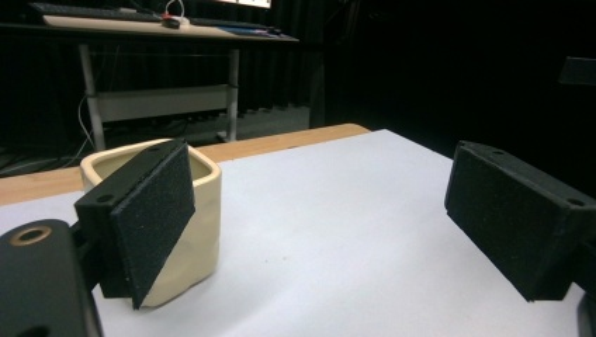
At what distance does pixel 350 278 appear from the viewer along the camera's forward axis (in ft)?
0.98

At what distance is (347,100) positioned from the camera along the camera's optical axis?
1539mm

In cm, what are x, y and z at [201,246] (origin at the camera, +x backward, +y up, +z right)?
(-24.3, -6.2, -7.7)

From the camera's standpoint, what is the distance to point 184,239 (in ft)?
0.74

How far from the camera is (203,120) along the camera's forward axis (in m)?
2.35

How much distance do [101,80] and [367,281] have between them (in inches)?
77.39

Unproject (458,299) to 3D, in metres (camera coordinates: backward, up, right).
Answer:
(-0.288, -0.125, 0.153)

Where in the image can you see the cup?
(190, 232)

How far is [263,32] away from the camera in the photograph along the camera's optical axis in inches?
57.95

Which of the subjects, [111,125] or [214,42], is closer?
[214,42]

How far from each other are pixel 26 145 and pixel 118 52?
0.67m

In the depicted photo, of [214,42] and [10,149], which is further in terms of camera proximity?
[10,149]

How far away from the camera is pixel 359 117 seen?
1558mm

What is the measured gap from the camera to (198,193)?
0.718ft

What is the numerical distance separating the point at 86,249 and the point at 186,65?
2.19 m

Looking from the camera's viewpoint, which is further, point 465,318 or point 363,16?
point 363,16

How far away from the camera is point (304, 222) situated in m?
0.37

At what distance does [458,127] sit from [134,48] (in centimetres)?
175.9
